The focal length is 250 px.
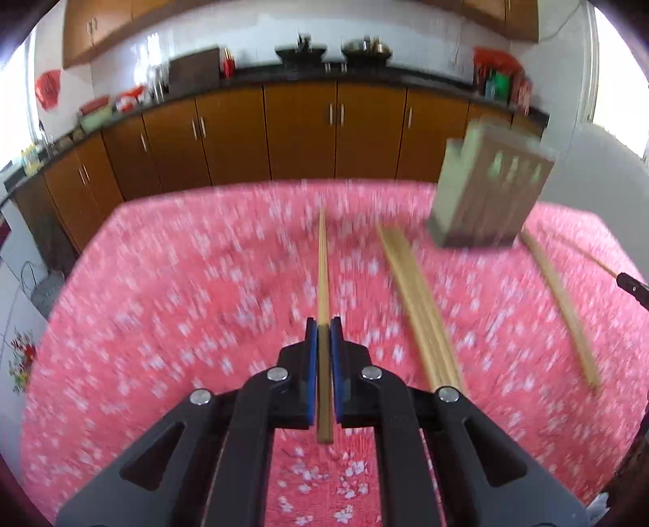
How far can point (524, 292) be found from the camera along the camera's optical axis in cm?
21.2

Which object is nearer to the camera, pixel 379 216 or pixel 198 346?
pixel 198 346

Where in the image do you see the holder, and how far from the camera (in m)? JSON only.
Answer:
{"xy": [486, 191], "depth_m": 0.204}

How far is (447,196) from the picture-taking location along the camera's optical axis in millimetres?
237

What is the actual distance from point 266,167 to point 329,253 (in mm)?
1292

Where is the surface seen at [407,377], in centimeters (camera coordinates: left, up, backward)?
(-6.1, -8.2, -16.1)

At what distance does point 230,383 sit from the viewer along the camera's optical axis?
0.505ft

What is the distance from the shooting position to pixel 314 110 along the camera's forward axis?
113.4 cm

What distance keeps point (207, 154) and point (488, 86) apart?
6.643 feet

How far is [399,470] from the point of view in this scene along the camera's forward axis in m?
0.040

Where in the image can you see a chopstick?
(323, 263)

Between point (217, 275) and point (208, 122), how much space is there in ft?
4.285

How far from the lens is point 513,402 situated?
0.436ft

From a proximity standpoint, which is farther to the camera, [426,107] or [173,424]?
[426,107]

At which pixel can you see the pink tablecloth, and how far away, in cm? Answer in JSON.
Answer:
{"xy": [162, 303], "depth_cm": 19.9}

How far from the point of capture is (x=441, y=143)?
1.277m

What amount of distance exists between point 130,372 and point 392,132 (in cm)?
148.7

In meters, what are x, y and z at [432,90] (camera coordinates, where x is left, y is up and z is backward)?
(-0.606, 0.973, -1.039)

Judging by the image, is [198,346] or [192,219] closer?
[198,346]

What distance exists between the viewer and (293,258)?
244 millimetres
